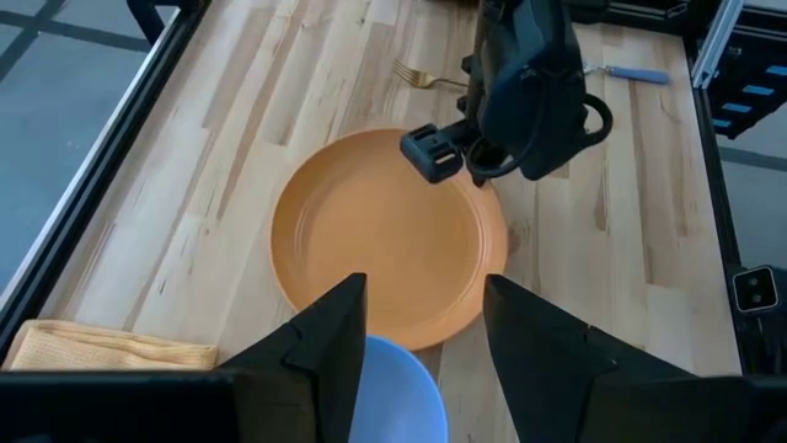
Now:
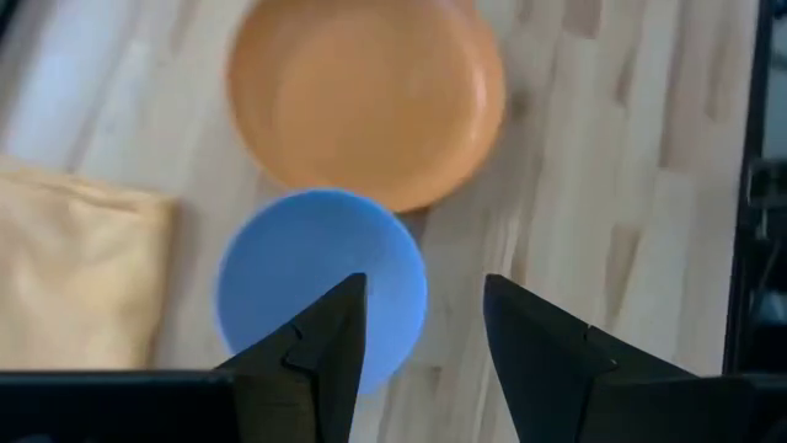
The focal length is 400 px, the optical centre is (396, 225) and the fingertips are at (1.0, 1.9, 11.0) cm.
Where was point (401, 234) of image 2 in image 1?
[419, 370]
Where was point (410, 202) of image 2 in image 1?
[425, 341]
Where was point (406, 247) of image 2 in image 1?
[424, 382]
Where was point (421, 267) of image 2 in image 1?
[439, 404]
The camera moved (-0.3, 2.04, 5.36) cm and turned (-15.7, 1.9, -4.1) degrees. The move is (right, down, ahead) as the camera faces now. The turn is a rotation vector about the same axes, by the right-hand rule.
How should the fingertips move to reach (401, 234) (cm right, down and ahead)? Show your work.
Same point in image 1: (419, 370)
Lens distortion: small
Without the rotation = (419, 370) rotated by (15.7, -1.9, 4.1) degrees = (399, 255)
Parallax in y = 255 - 234 = 21 px
Pixels from centre = 255 - 225 = 30 px
Depth = (focal length * move down - pixels from centre * move ahead) / parallax = (400 * 2.04 - 30 * 5.36) / 21 = (816 - 160.8) / 21 = 655.2 / 21 = 31.2 cm
Right of the camera = (x - centre x) * depth / focal length = (401 - 396) * 31.2 / 400 = 0.4 cm
Down from the camera = (y - centre y) * depth / focal length = (234 - 225) * 31.2 / 400 = 0.7 cm
From the fingertips = (right, down, depth) - fingertips = (0.4, 0.7, 31.2) - (1.0, 1.9, 11.0) = (-0.6, -1.2, 20.2) cm
Between the fingers? no
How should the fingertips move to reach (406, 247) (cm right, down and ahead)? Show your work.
Same point in image 1: (424, 382)
Lens distortion: small
Without the rotation = (424, 382) rotated by (15.7, -1.9, 4.1) degrees = (402, 266)
Parallax in y = 266 - 247 = 19 px
Pixels from centre = 266 - 225 = 41 px
Depth = (focal length * move down - pixels from centre * move ahead) / parallax = (400 * 2.04 - 41 * 5.36) / 19 = (816 - 219.76) / 19 = 596.24 / 19 = 31.4 cm
Right of the camera = (x - centre x) * depth / focal length = (406 - 396) * 31.4 / 400 = 0.8 cm
Down from the camera = (y - centre y) * depth / focal length = (247 - 225) * 31.4 / 400 = 1.7 cm
From the fingertips = (right, down, depth) - fingertips = (0.8, 1.7, 31.4) - (1.0, 1.9, 11.0) = (-0.2, -0.2, 20.4) cm
Between the fingers? no
